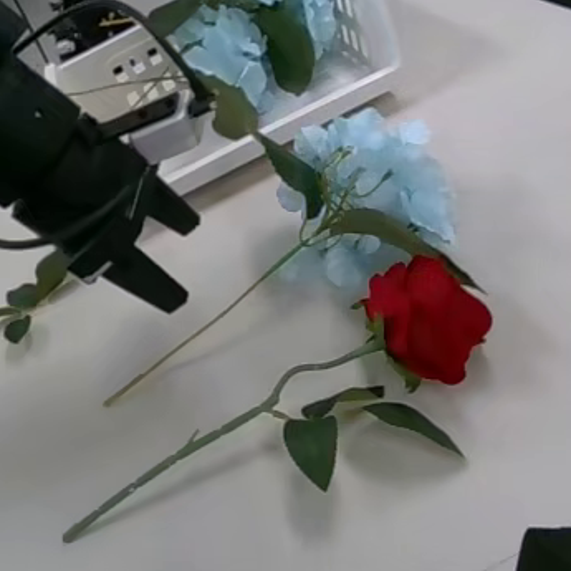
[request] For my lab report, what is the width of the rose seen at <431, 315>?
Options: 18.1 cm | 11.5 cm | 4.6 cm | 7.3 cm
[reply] 7.3 cm
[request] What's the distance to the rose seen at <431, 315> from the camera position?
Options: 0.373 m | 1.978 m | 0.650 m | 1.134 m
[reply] 0.373 m
